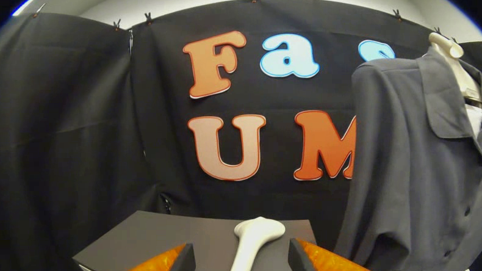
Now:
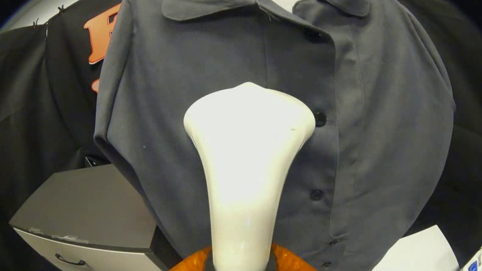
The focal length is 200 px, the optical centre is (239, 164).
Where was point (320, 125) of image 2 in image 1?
[465, 211]
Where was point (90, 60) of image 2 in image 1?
[191, 93]
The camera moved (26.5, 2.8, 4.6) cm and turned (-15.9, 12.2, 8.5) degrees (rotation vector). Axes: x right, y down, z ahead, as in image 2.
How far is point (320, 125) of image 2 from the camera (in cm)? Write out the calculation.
In image 1: (465, 211)
Lens distortion: too large to triangulate
Estimated depth ≈ 18.3 cm
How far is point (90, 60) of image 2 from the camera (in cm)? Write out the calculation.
In image 1: (191, 93)
Lens distortion: too large to triangulate
Estimated depth ≈ 65.0 cm
